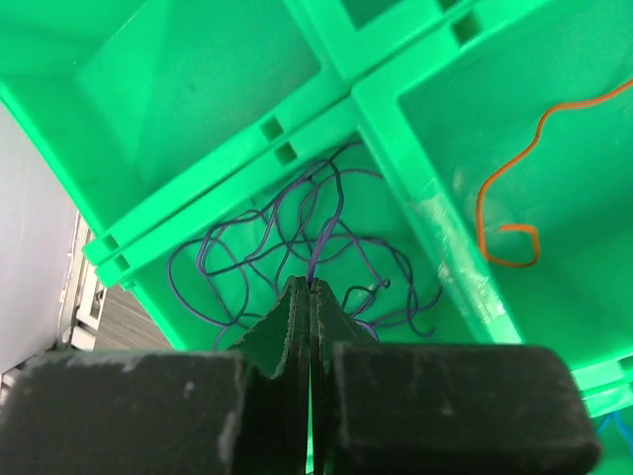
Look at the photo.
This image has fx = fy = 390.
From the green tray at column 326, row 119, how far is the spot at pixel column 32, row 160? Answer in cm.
23.6 centimeters
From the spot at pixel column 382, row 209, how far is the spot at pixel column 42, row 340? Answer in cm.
34.8 centimeters
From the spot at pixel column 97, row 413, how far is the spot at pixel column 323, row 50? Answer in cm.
11.1 centimeters
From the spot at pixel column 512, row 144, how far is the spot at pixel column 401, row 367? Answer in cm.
17.5 centimeters
